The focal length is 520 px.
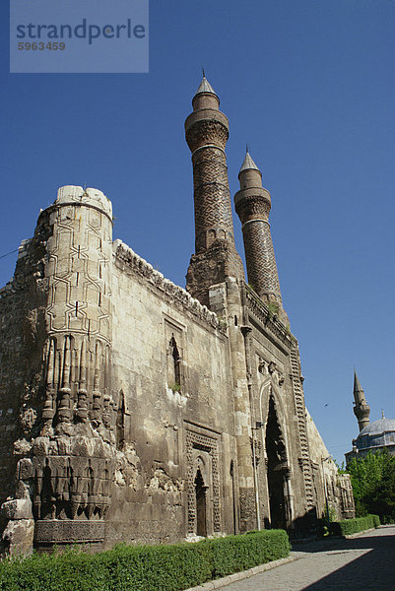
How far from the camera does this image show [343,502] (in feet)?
82.3

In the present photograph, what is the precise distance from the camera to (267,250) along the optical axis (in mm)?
22609

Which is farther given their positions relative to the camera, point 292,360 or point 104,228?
point 292,360

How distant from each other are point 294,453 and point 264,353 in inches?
164

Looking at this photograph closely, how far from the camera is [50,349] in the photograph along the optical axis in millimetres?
7938

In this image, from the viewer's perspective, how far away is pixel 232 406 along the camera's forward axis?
559 inches

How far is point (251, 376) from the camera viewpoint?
1505 centimetres

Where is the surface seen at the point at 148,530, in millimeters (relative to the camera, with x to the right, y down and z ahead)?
(-856, 4083, 9016)

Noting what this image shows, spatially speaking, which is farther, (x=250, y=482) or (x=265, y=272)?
(x=265, y=272)

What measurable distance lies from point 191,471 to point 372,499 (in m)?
30.4

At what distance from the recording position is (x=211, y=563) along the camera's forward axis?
27.8 ft

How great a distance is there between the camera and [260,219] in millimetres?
23266

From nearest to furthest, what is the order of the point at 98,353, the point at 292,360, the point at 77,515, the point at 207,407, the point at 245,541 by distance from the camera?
the point at 77,515 → the point at 98,353 → the point at 245,541 → the point at 207,407 → the point at 292,360

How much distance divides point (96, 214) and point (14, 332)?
2.55 m

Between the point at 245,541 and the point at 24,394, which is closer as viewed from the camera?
the point at 24,394

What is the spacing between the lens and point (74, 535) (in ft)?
22.3

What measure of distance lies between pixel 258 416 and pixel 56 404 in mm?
8820

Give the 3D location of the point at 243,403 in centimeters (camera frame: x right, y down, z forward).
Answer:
(128, 297, 1429)

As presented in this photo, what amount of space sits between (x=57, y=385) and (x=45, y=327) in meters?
1.02

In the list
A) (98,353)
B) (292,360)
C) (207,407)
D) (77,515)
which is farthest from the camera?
(292,360)

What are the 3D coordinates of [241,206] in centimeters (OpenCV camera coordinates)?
(202, -407, 2367)

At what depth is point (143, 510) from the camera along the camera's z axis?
29.5 ft

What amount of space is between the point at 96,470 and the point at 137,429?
2146 millimetres
